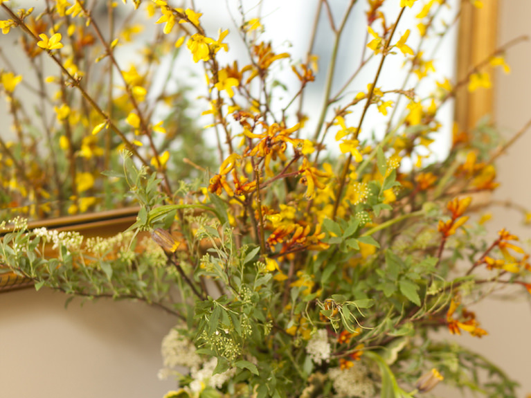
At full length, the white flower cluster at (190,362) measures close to 0.08 m.
